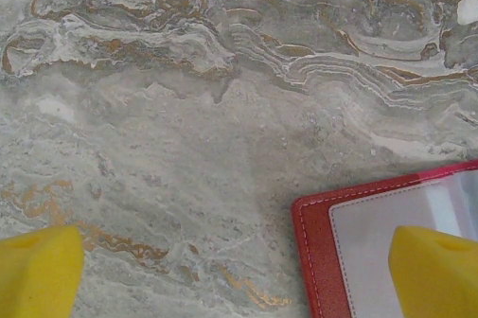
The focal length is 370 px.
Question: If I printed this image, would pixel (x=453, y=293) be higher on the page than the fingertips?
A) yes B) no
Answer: B) no

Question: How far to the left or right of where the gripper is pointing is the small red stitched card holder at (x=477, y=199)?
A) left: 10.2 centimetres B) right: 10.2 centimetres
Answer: B) right: 10.2 centimetres

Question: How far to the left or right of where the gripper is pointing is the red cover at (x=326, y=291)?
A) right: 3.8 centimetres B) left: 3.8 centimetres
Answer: A) right: 3.8 centimetres

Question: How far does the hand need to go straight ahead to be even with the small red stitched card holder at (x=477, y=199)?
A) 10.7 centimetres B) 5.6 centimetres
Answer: B) 5.6 centimetres

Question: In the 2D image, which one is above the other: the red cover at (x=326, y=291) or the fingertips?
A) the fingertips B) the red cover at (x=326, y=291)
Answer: A) the fingertips

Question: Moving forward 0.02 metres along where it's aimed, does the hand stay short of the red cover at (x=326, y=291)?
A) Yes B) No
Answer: A) Yes

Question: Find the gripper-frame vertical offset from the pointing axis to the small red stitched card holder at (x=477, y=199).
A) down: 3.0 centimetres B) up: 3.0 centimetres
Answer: A) down: 3.0 centimetres

